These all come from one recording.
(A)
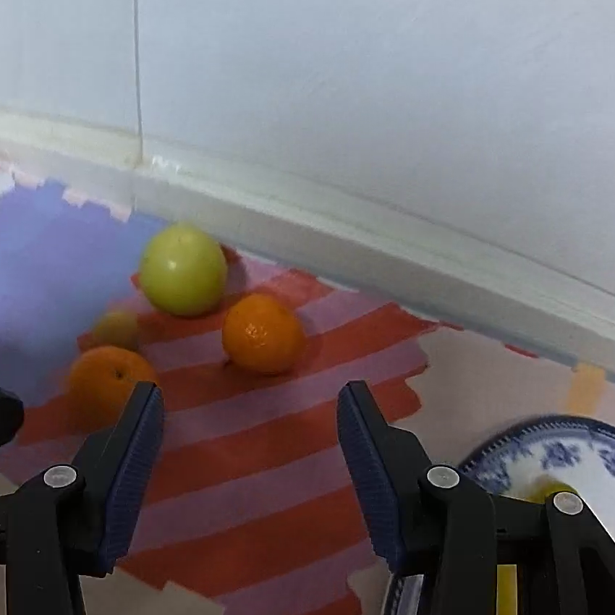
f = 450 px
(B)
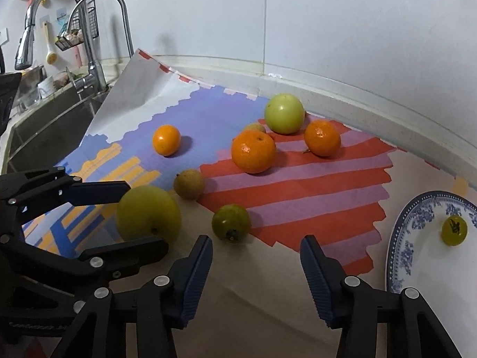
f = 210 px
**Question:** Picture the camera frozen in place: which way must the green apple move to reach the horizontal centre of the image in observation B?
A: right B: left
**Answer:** A: right

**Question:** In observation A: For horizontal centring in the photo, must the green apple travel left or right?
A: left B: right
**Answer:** B: right

